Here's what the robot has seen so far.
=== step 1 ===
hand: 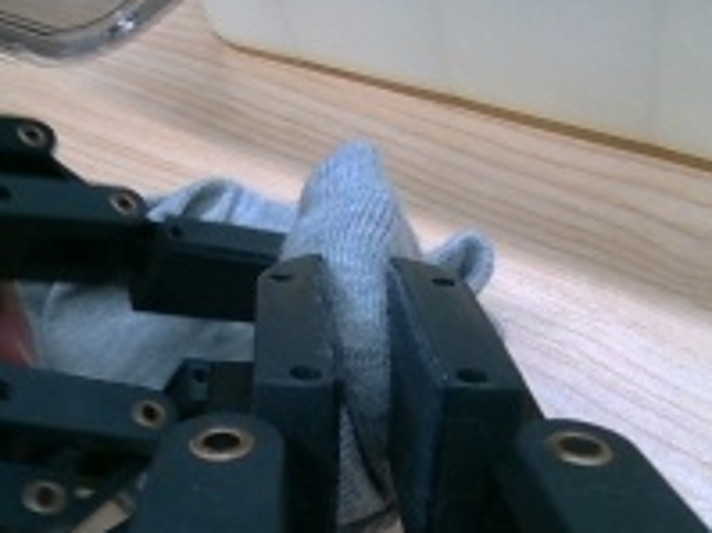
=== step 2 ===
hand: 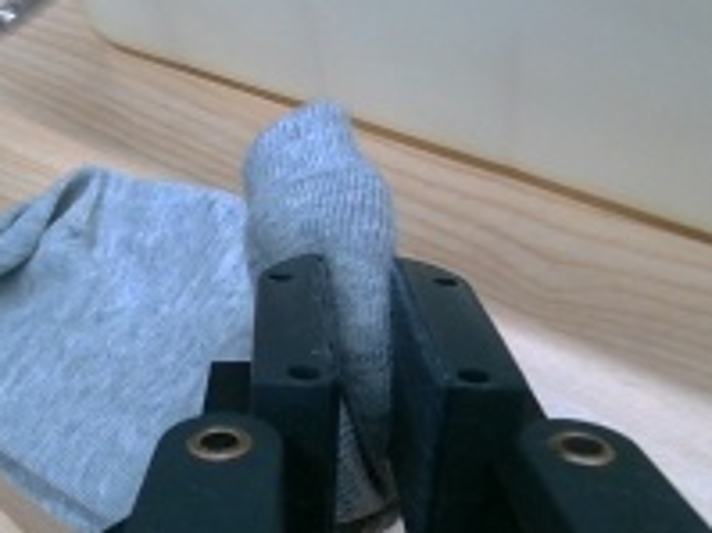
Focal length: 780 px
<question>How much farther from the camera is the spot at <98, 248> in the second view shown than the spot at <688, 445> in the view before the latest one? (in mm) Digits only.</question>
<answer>40</answer>
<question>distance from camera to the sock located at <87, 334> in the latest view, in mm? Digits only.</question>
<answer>176</answer>
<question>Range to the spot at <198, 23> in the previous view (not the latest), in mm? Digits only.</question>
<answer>296</answer>
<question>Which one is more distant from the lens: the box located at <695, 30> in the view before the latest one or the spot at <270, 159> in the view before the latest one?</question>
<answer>spot at <270, 159> in the view before the latest one</answer>
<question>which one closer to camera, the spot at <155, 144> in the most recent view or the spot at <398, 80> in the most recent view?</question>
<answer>spot at <398, 80> in the most recent view</answer>
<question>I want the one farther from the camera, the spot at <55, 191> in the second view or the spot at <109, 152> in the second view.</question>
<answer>spot at <109, 152> in the second view</answer>
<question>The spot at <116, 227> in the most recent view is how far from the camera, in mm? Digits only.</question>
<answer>193</answer>
